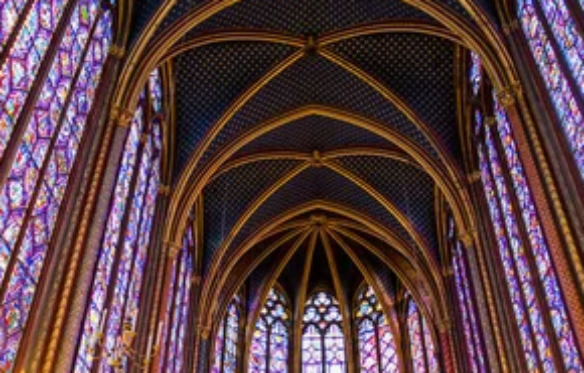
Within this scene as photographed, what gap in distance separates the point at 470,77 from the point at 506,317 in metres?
7.21

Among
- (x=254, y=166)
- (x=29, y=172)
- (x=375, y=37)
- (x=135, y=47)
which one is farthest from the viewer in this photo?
(x=254, y=166)

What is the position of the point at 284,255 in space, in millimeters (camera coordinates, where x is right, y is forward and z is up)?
(-339, 28224, -3051)

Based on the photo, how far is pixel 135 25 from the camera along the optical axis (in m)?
16.2

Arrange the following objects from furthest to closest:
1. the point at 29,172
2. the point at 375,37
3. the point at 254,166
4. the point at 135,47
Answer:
the point at 254,166 → the point at 375,37 → the point at 135,47 → the point at 29,172

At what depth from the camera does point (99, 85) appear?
14.7 m

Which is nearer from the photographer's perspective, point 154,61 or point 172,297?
point 154,61

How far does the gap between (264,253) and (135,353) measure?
1248 cm

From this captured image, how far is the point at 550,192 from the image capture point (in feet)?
39.8

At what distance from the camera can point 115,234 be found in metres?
15.2

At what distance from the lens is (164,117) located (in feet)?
64.8

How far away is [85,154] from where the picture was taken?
13.1 meters

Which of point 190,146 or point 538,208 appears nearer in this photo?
point 538,208

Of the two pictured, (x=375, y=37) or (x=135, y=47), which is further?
(x=375, y=37)

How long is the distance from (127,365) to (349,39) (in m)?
11.2

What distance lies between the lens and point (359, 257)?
2831 centimetres

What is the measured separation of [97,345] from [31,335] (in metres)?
3.18

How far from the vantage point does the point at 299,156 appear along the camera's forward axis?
76.6ft

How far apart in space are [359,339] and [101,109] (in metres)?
17.7

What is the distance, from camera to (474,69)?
18690mm

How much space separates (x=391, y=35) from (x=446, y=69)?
1.98 metres

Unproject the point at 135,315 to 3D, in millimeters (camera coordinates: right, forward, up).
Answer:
(-4028, 16214, -3324)

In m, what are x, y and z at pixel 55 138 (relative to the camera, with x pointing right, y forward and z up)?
(-4.45, 11.93, 0.90)
